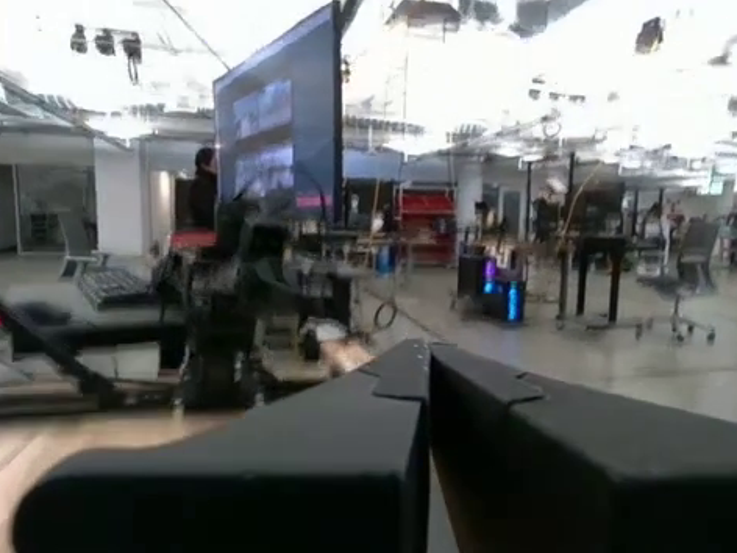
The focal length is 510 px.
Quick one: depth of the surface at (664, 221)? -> ~523.7 cm.
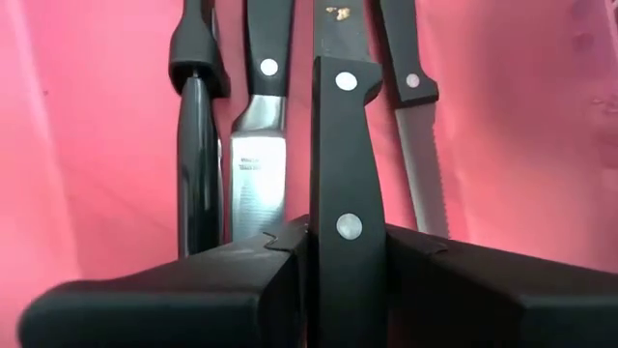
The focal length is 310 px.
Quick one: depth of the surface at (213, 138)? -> ~10.4 cm.
